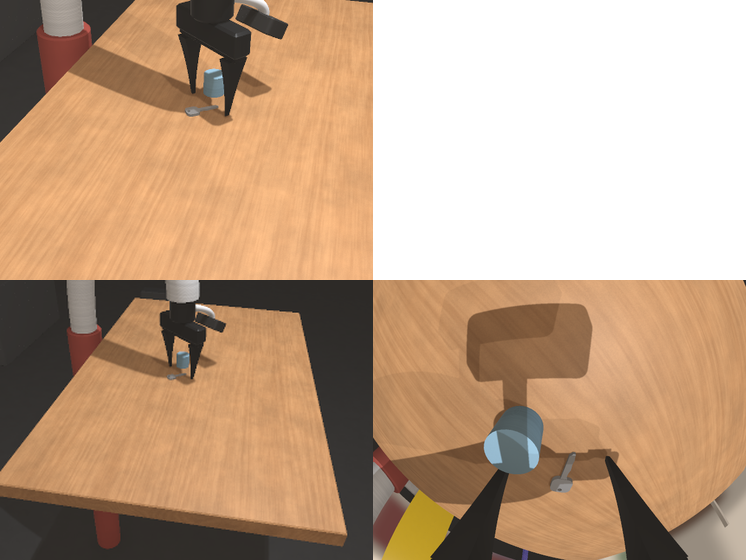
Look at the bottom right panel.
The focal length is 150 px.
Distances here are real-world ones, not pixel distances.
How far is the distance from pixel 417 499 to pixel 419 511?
13.2cm

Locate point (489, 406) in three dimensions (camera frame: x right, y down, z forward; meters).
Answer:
(-0.047, -0.009, 0.097)

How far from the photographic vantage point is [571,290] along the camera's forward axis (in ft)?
0.214

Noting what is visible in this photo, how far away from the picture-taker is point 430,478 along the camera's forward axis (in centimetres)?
13.9

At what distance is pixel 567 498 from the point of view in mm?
144

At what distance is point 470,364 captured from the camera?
3.29 inches

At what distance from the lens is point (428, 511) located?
1024mm

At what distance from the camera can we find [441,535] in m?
0.958

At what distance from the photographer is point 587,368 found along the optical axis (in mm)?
87

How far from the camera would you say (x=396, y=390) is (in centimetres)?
8.6

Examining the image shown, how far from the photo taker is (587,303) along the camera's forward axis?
0.069 meters

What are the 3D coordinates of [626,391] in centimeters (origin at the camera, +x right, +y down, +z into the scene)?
(4.4, -1.9, 9.3)

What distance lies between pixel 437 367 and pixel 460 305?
0.152 feet

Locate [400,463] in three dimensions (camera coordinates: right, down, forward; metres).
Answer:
(-0.231, 0.062, 0.132)
